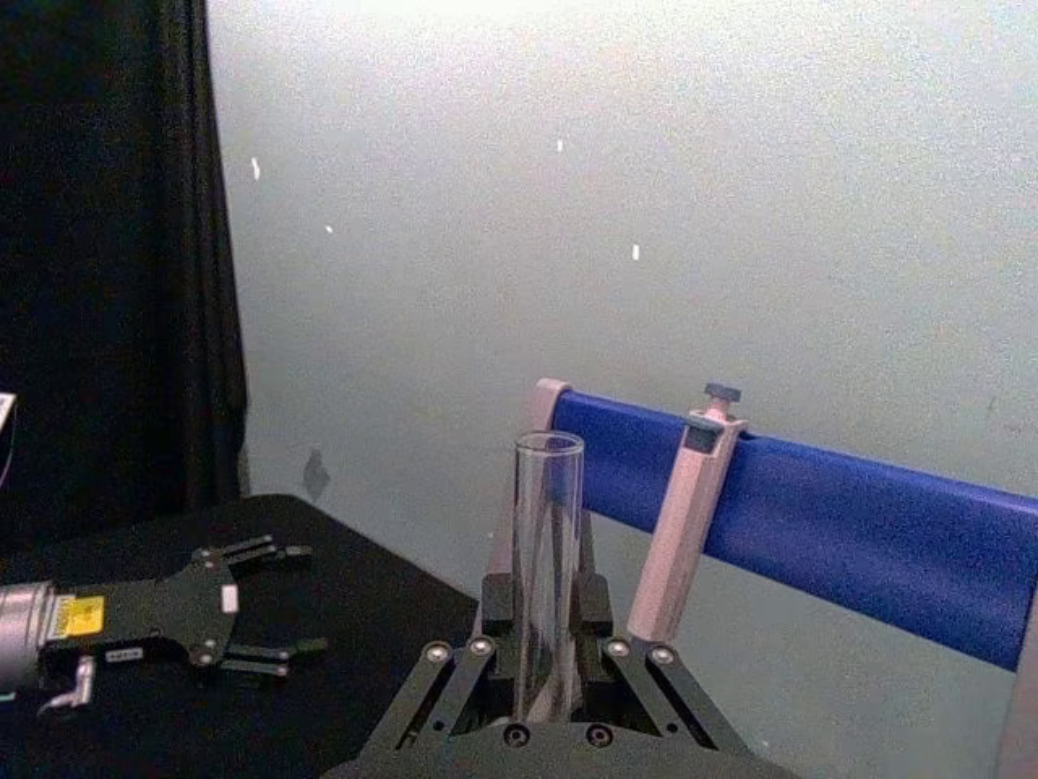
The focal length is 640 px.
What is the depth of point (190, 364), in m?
0.922
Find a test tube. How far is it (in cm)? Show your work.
Location: (549, 455)
Opposite edges: (513, 575), (575, 577)
Size in pixels = sqrt((575 - 513)^2 + (577 - 575)^2) = 62 px
Real size ≈ 1.4 cm
Distance from the camera = focal length * real size / size in pixels = 640 * 1.4 / 62 = 14.5 cm
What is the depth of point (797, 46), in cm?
38.8
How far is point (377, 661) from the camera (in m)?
0.555
